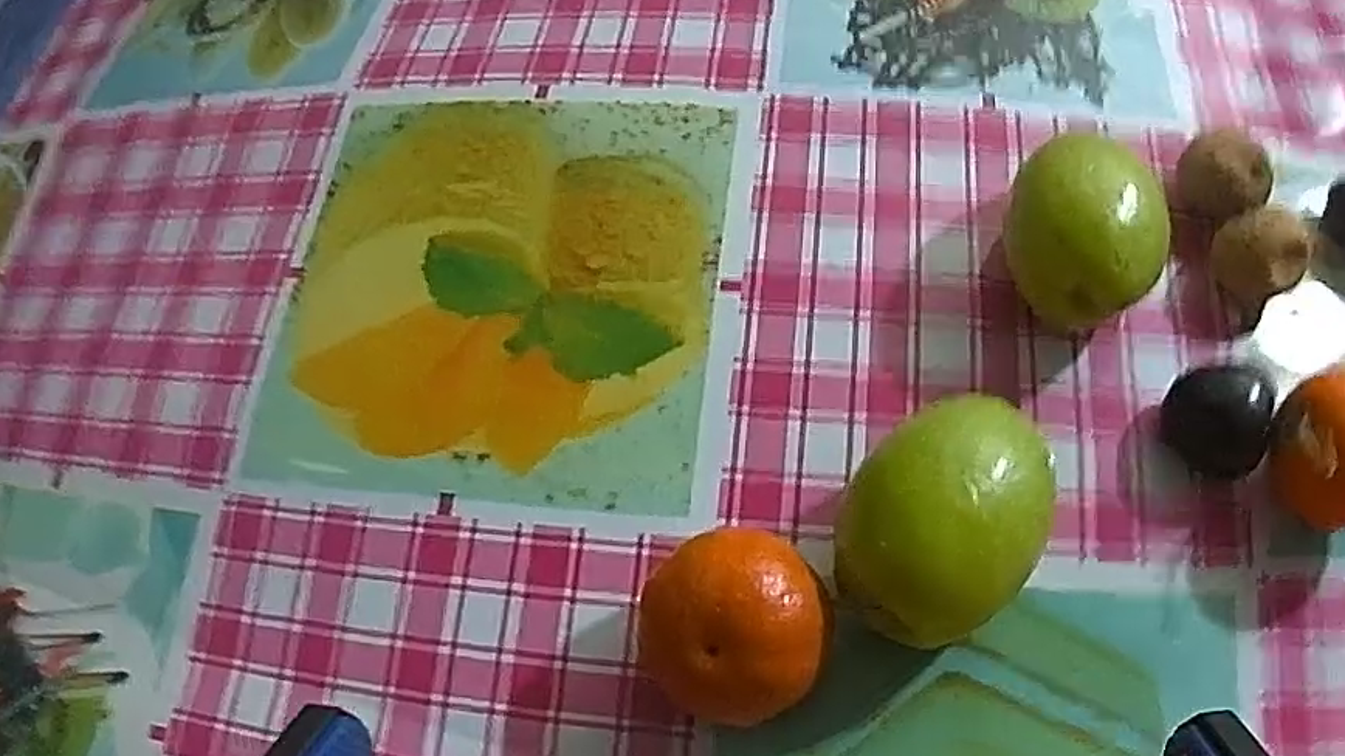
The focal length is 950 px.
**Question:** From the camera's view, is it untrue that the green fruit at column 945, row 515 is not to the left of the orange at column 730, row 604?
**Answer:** No.

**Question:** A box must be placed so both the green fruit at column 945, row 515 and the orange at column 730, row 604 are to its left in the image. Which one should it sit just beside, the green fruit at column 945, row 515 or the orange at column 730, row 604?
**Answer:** The green fruit.

